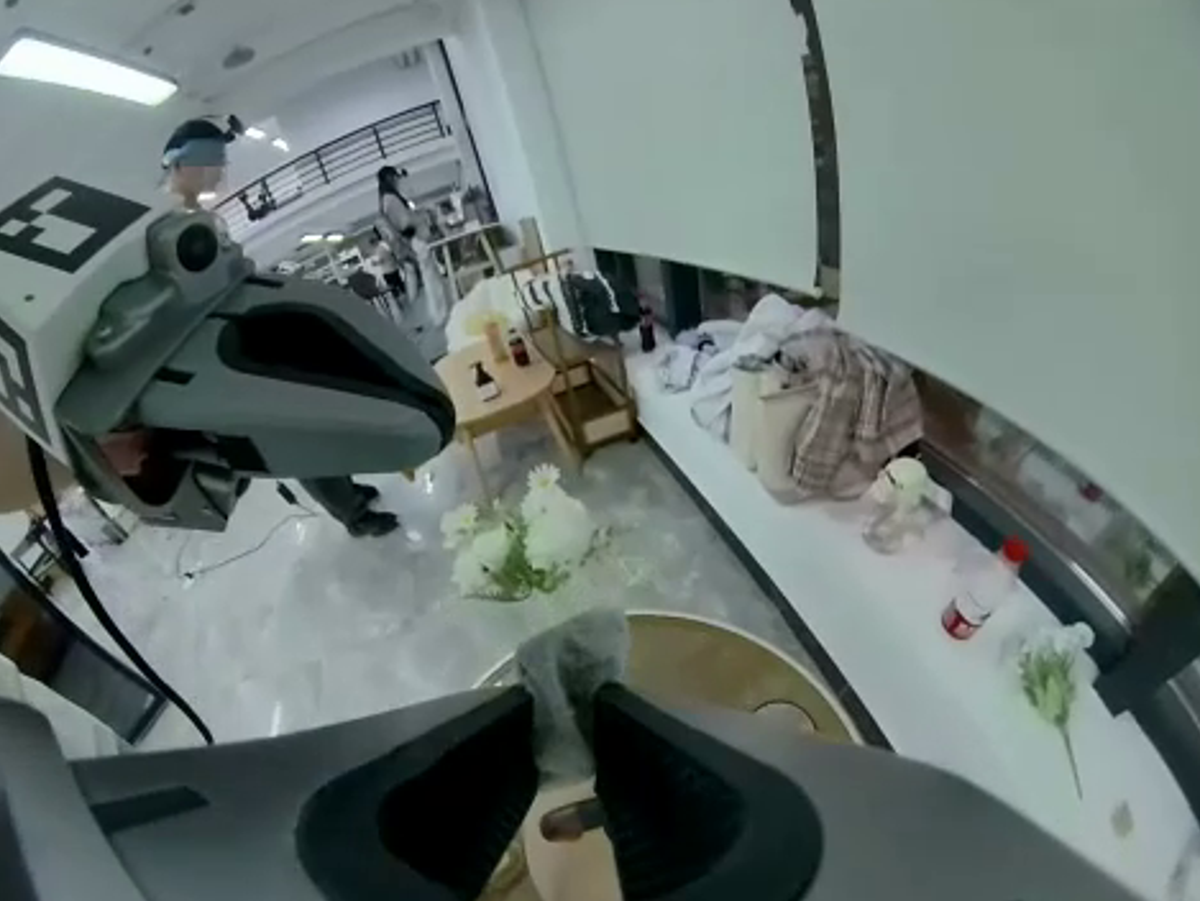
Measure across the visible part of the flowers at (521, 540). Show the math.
True span: about 15.4 cm
Endpoints: (451, 577), (585, 508)
Apparent span = sqrt((585 - 451)^2 + (577 - 508)^2) = 151 px
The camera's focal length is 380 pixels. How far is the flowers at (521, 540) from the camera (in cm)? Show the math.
Distance from the camera = focal length * true span / apparent span = 380 * 15.4 / 151 = 38.8 cm
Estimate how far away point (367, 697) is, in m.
1.095
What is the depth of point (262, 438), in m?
0.104
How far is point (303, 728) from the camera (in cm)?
102.7
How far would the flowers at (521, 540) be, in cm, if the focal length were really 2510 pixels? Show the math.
Distance from the camera = focal length * true span / apparent span = 2510 * 15.4 / 151 = 256.0 cm
